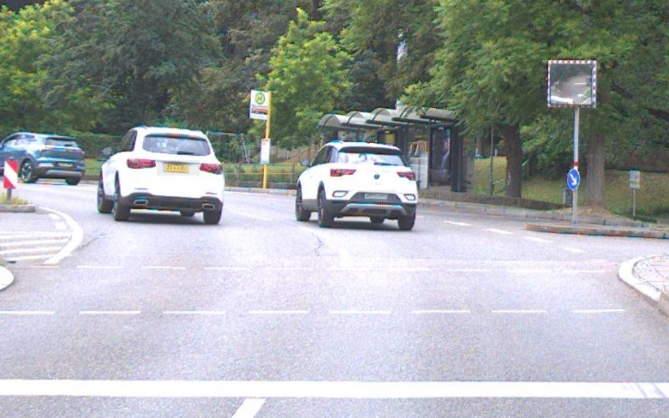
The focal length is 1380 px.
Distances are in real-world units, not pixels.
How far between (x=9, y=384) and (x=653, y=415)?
3871mm

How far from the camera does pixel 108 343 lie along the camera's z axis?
33.2 feet

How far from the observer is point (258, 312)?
11.9 meters

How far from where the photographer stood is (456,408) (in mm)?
7734

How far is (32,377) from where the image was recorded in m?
8.92

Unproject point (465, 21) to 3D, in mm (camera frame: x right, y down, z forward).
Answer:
(3132, -4290, 33008)

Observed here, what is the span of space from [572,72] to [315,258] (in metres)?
12.1

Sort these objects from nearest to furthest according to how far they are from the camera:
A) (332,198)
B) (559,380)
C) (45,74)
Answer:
(559,380)
(332,198)
(45,74)

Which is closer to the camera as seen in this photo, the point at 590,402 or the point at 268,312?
the point at 590,402

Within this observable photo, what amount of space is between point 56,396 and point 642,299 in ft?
21.6

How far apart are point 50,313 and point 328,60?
46324 millimetres

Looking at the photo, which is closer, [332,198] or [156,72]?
[332,198]

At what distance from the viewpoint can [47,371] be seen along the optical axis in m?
8.99

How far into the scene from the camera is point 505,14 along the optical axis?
107ft

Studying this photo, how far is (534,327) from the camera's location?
35.8ft

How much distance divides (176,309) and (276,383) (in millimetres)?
3661

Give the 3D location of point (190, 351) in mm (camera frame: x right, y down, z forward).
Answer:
(-984, 939, 9828)

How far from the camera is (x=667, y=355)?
373 inches

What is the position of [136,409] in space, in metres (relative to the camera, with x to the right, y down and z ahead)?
(-1.08, 1.05, 7.89)

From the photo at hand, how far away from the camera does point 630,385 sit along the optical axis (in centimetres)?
838

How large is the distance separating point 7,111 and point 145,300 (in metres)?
57.0

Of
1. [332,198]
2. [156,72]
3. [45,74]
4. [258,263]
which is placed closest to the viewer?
[258,263]

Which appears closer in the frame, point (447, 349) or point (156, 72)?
point (447, 349)
